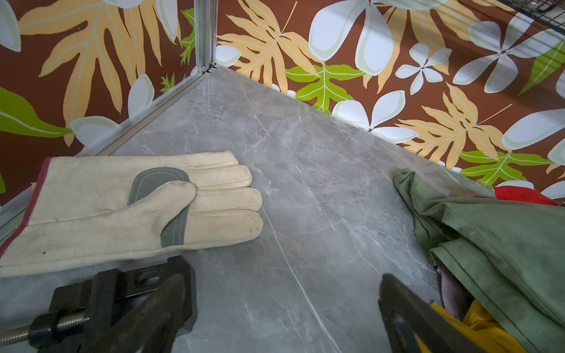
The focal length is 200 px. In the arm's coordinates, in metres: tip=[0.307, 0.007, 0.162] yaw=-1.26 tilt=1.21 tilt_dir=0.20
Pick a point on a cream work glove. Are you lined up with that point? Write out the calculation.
Cream work glove: pixel (122, 207)
Going straight down, the gripper lands at: (235, 330)
Gap right in the picture ≈ -0.147 m
Gap up in the picture ≈ 0.102 m
Picture right, in the arm's axes = (cos(yaw), sin(yaw)) = (cos(-1.26), sin(-1.26)) = (0.306, -0.952)
Picture up, in the arm's axes = (-sin(yaw), cos(yaw)) = (0.952, 0.306)
Move = gap right × picture right + gap up × picture up = -0.147 × (0.306, -0.952) + 0.102 × (0.952, 0.306) = (0.052, 0.171) m
Goal = tip + move = (0.307, 0.007) + (0.052, 0.171) = (0.359, 0.178) m
Distance to move = √(0.052² + 0.171²) = 0.179 m
Lined up (within 0.02 m)? 0.179 ≥ 0.02, so no
